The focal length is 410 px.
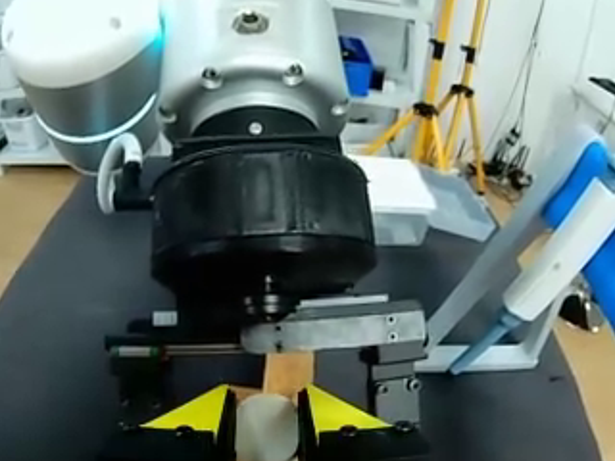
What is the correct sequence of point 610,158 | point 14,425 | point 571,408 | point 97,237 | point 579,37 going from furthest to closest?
1. point 579,37
2. point 97,237
3. point 571,408
4. point 14,425
5. point 610,158

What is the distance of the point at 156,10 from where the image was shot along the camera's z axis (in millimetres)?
195

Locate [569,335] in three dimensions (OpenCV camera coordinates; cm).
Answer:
(115.5, 43.9, 145.8)

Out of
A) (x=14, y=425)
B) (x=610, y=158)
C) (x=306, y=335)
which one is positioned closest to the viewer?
(x=306, y=335)

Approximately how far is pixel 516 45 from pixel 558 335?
1.647 meters

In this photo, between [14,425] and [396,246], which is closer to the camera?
[14,425]

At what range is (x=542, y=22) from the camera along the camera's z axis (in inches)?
75.62

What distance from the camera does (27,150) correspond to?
6.291 ft

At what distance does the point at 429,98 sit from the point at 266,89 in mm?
1668

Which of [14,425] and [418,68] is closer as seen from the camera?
[14,425]

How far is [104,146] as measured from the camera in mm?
261

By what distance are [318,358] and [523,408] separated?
0.749 feet

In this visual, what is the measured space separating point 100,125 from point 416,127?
168.2 cm

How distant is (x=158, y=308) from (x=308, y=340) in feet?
1.034

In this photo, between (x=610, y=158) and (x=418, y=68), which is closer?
(x=610, y=158)

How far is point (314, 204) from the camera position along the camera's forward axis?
9.8cm

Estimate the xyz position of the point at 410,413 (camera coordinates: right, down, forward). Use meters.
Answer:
(0.045, 0.076, 0.155)

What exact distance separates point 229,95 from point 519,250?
0.247 m

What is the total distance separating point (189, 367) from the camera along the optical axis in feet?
1.195

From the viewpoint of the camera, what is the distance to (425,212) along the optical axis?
51.3 cm

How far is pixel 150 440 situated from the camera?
0.082 meters

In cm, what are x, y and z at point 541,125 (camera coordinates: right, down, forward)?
(158.3, -70.6, 234.7)

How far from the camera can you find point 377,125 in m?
2.107
